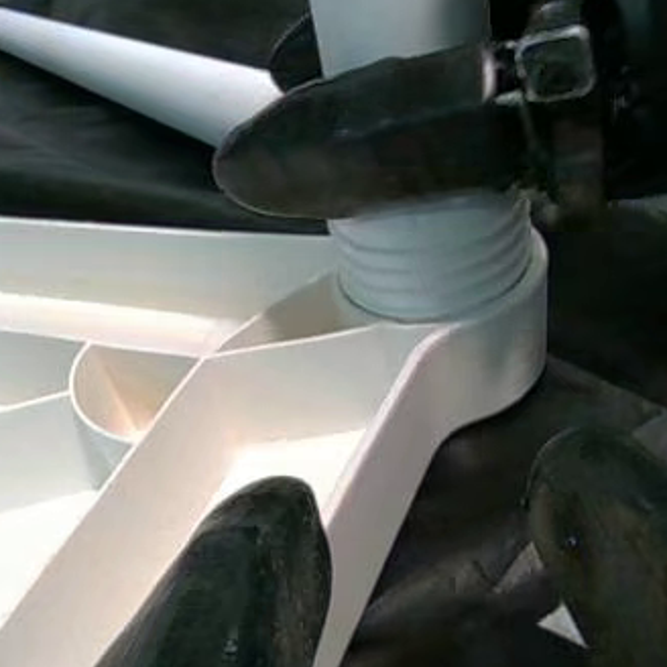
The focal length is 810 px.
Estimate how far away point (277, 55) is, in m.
0.194
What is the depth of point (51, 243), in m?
0.259
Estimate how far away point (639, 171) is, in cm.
15.7
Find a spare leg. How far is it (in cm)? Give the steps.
Pixel: (120, 72)
Edges: (120, 105), (135, 40)
Size in pixels = √((135 - 120)² + (105 - 40)²) = 67 px
Actual size ≈ 2.9 cm
Depth = focal length · actual size / size in pixels = 810 · 2.9 / 67 = 35.1 cm
